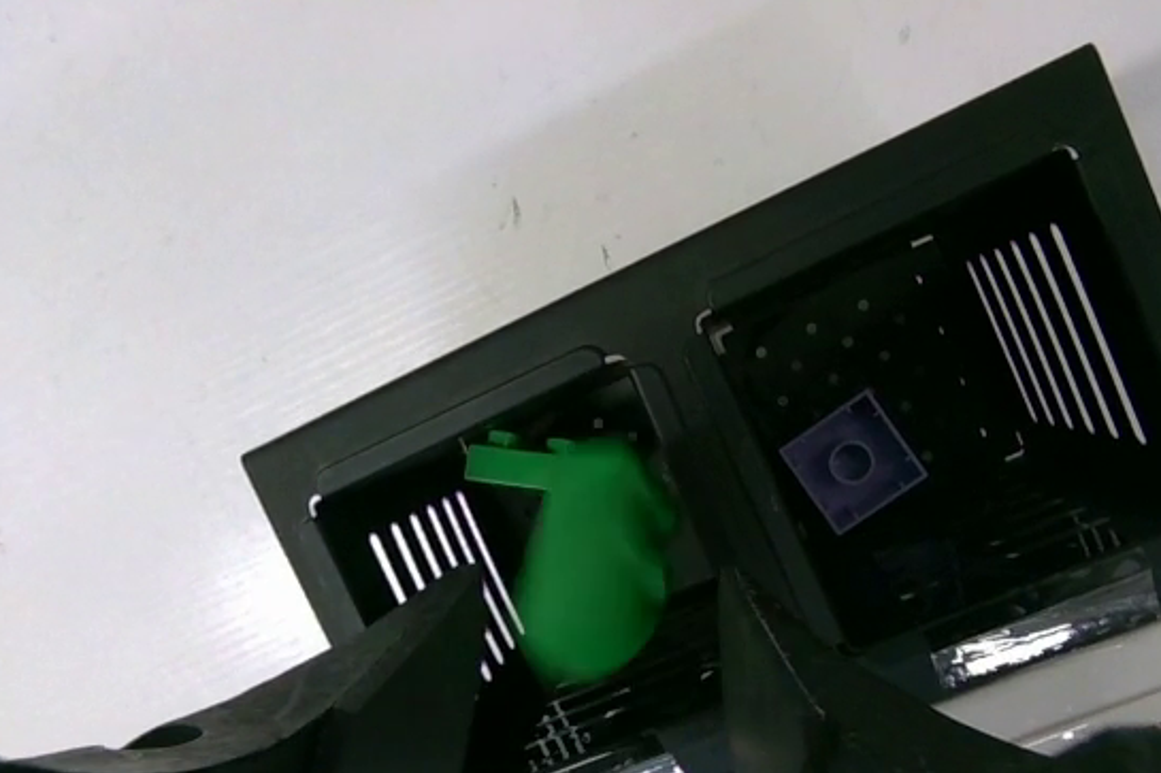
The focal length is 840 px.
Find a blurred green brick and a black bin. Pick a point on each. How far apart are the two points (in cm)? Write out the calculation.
Blurred green brick: at (595, 552), depth ≈ 20.7 cm
Black bin: at (1123, 254), depth ≈ 15.3 cm
Offset across the image ≈ 11.6 cm
Depth offset = 20.7 - 15.3 = 5.4 cm
Distance = √(offset across the image² + depth offset²) = √(11.6² + 5.4²) = 12.8 cm
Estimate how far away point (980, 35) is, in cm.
26.8
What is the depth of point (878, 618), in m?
0.180
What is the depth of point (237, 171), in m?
0.305
